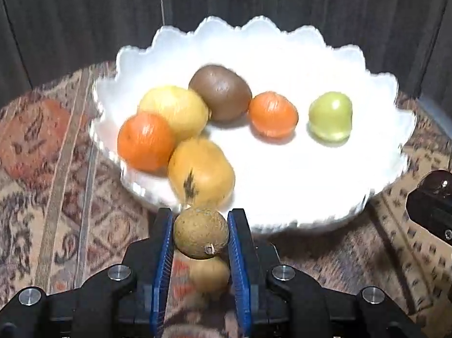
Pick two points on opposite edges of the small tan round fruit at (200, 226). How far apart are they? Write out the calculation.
Actual span ≈ 2.0 cm
Edges: (200, 208), (200, 259)
Span in the image = 259 − 208 = 51 px
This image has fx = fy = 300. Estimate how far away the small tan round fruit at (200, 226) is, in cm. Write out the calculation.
Distance from the camera = focal length × actual span / span in the image = 300 × 2.0 / 51 = 11.8 cm
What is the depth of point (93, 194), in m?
0.249
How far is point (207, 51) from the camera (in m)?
0.353
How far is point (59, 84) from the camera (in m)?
0.386
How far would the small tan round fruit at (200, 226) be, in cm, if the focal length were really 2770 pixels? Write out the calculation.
Distance from the camera = focal length × actual span / span in the image = 2770 × 2.0 / 51 = 108.6 cm
